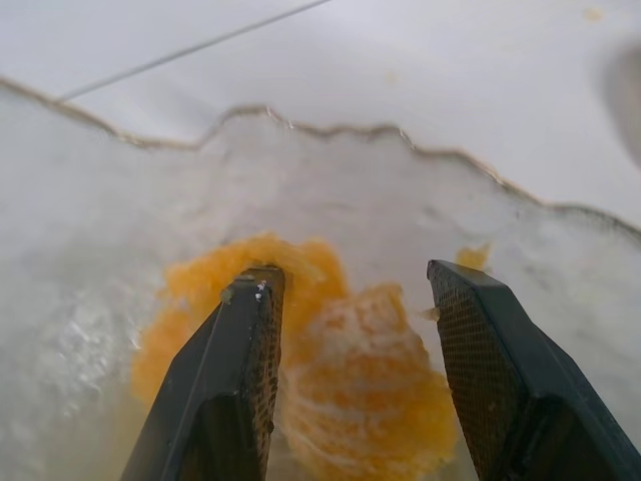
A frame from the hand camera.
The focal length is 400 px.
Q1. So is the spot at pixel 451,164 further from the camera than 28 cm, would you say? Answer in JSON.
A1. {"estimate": false}

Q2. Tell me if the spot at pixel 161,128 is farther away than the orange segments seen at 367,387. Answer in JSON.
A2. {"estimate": true}

